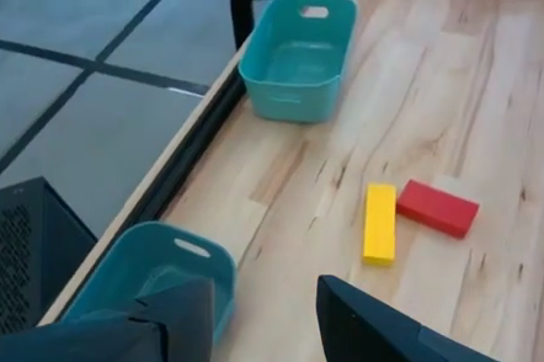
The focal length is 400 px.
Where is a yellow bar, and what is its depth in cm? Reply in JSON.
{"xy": [379, 197], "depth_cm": 35.4}
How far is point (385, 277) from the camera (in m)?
0.329
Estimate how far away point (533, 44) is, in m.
0.440
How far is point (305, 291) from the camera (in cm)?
33.4
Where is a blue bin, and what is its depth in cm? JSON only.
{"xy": [292, 65], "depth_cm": 48.5}
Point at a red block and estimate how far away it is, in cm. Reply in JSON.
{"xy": [428, 205], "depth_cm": 34.3}
